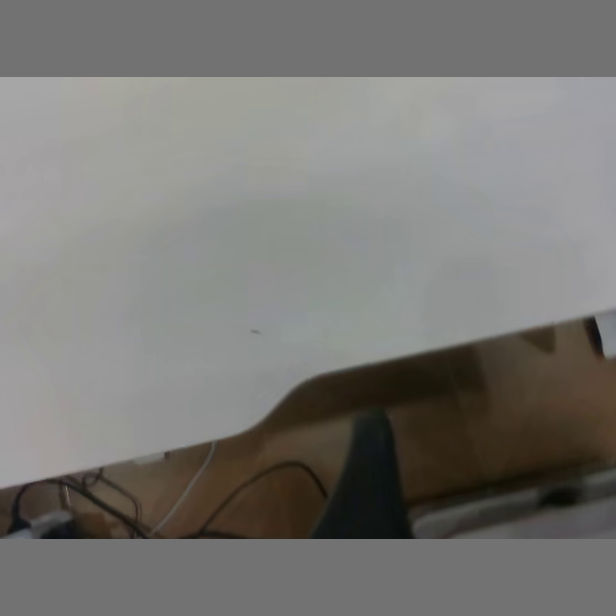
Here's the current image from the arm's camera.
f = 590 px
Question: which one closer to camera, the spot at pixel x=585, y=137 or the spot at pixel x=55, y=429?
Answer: The spot at pixel x=55, y=429

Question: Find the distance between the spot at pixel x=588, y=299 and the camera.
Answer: 14.8 in

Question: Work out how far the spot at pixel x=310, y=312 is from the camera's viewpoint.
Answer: 14.4 in

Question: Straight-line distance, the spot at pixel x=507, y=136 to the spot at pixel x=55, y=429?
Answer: 13.5 in

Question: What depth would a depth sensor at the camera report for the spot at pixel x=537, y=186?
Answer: 15.7 in

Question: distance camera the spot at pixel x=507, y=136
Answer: 16.0 in

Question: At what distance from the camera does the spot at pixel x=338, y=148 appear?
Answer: 15.7 in

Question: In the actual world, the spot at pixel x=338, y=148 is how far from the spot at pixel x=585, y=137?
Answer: 6.8 in

